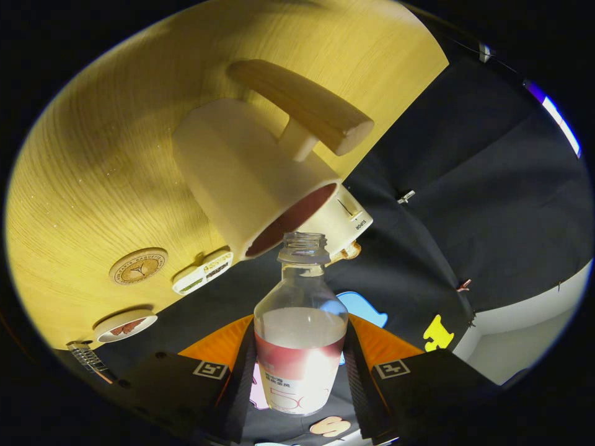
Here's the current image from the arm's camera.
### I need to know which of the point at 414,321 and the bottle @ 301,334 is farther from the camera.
The point at 414,321 is further.

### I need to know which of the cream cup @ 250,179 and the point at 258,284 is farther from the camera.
The point at 258,284 is further.

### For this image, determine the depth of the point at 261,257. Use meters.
0.720 m from the camera.

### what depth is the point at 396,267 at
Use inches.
About 34.9 in from the camera.

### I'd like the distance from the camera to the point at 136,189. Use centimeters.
Maybe 12.8 cm.

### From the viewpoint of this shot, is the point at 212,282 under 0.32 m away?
no

